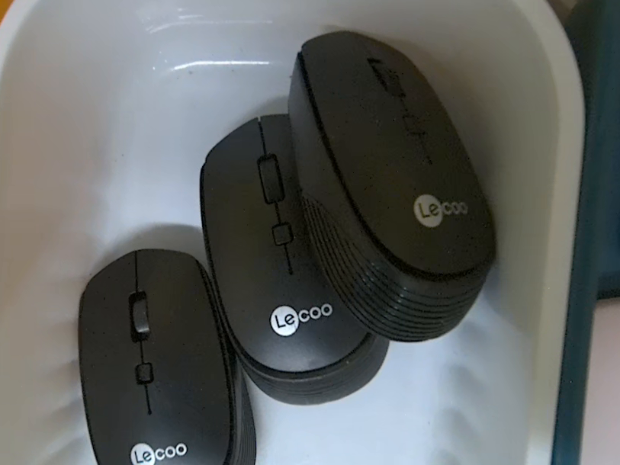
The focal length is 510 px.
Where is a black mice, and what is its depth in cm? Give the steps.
Pixel: (308, 351)
Opposite edges: (220, 141), (334, 399)
Size in pixels = √((334 - 220)² + (399 - 141)²) = 282 px
True size ≈ 9.5 cm
Distance from the camera = focal length · true size / size in pixels = 510 · 9.5 / 282 = 17.2 cm
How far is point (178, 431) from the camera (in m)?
0.179
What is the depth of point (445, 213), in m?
0.148
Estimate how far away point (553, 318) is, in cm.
12.9
